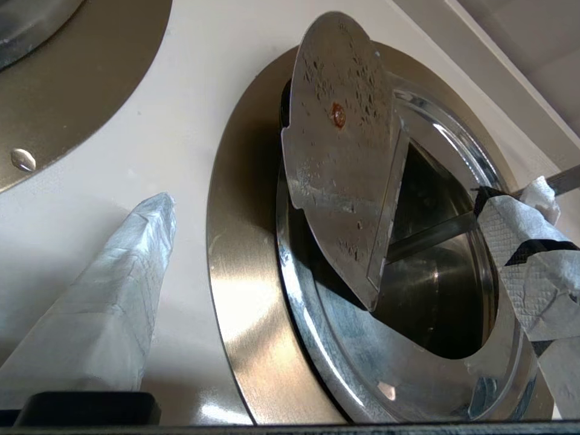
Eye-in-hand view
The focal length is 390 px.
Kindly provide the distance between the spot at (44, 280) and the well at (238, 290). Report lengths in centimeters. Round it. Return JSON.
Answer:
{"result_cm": 7}
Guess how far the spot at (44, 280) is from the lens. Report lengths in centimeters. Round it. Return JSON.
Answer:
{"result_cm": 13}
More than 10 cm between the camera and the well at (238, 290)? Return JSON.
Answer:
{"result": true}
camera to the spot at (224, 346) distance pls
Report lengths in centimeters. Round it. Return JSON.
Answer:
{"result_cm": 15}
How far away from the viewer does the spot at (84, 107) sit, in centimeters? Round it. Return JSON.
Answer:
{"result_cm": 14}
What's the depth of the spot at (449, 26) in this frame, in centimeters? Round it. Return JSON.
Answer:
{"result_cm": 30}
